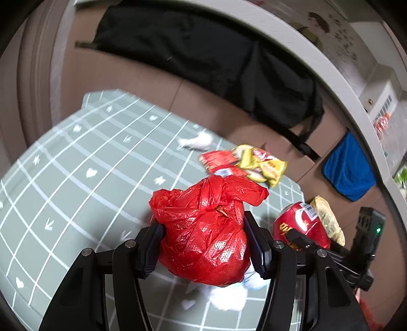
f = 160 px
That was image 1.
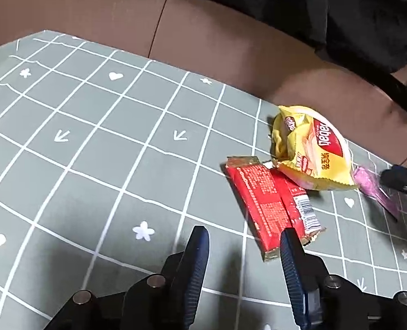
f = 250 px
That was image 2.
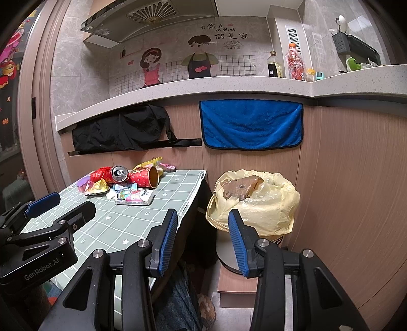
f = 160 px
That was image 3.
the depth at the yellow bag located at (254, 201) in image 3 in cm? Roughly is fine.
35
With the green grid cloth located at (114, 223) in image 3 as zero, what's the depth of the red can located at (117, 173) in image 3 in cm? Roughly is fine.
11
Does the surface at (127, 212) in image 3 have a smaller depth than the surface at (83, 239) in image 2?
no
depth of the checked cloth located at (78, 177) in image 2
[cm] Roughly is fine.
17
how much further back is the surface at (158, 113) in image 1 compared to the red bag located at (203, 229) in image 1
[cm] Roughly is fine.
26
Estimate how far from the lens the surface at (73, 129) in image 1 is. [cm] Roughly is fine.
20
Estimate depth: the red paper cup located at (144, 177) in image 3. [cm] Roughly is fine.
46
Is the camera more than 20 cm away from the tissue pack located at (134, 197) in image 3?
yes
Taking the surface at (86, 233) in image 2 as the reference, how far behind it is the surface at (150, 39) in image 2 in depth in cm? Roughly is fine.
14
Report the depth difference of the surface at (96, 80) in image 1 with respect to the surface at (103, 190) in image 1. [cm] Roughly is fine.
16
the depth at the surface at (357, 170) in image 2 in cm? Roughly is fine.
28
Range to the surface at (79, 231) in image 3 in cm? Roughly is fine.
27
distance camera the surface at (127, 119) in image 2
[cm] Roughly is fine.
22
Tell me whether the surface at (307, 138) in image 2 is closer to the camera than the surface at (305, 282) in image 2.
no
